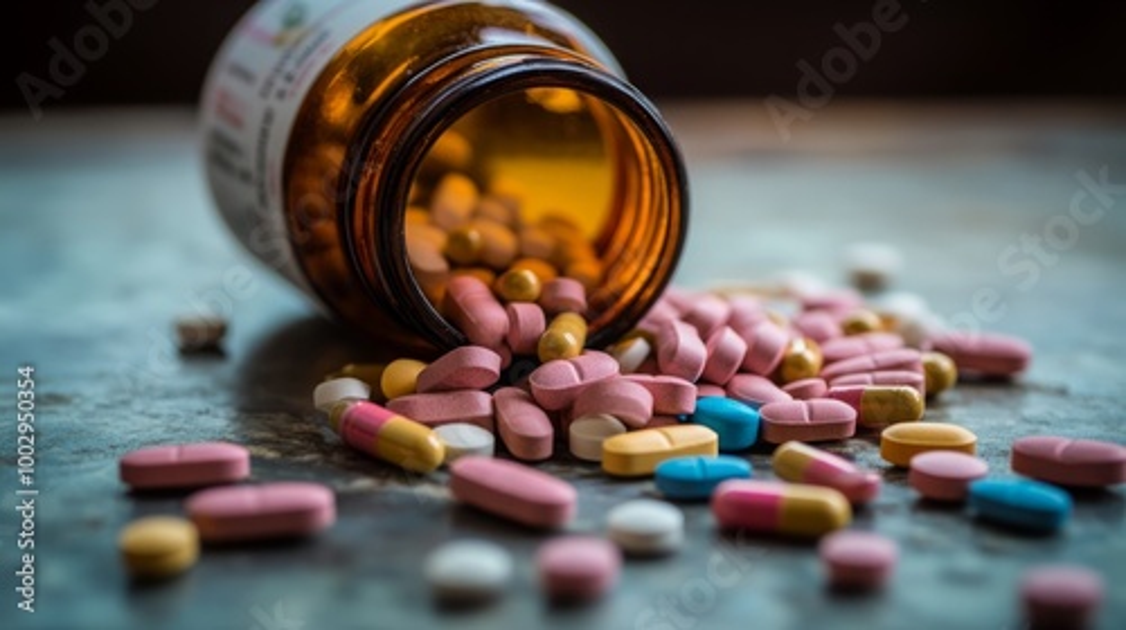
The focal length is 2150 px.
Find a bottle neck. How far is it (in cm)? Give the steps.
Location: (483, 84)
Endpoints: (352, 169), (685, 192)
Size in the image = √((685 - 352)² + (192 - 169)²) = 334 px
Actual size ≈ 4.4 cm
Distance from the camera = focal length · actual size / size in the image = 2150 · 4.4 / 334 = 28.3 cm
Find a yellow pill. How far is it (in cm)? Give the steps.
Location: (654, 448)
Endpoints: (602, 460), (717, 437)
Size in the image = √((717 - 602)² + (460 - 437)²) = 117 px
Actual size ≈ 1.5 cm
Distance from the camera = focal length · actual size / size in the image = 2150 · 1.5 / 117 = 27.6 cm
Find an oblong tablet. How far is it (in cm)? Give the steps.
Location: (262, 511)
Endpoints: (188, 514), (334, 507)
Size in the image = √((334 - 188)² + (514 - 507)²) = 146 px
Actual size ≈ 1.7 cm
Distance from the camera = focal length · actual size / size in the image = 2150 · 1.7 / 146 = 25.0 cm
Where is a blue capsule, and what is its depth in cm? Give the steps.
Location: (1021, 502)
Endpoints: (969, 496), (1070, 511)
Size in the image = √((1070 - 969)² + (511 - 496)²) = 102 px
Actual size ≈ 1.2 cm
Distance from the camera = focal length · actual size / size in the image = 2150 · 1.2 / 102 = 25.3 cm
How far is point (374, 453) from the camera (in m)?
0.275
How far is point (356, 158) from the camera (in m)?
0.287
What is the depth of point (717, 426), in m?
0.281
